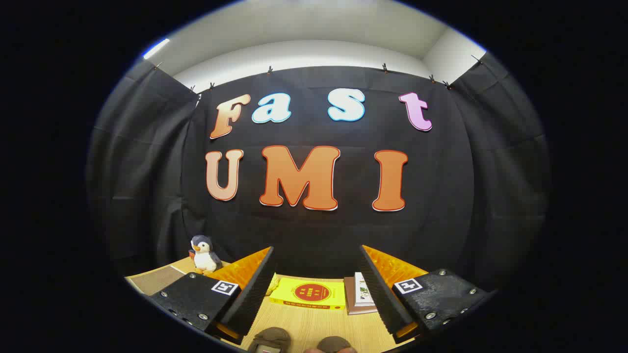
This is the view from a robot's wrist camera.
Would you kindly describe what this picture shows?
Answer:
A fisheye view shows a two-fingered gripper above a light wooden table with a penguin toy and a yellow item, in front of a black backdrop with colourful letters on it.
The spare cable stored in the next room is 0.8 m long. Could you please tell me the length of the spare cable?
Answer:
0.8 m
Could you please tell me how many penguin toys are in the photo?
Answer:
Just one.
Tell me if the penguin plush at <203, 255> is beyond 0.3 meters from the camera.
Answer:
Yes
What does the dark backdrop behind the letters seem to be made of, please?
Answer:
It seems to be made of black fabric.
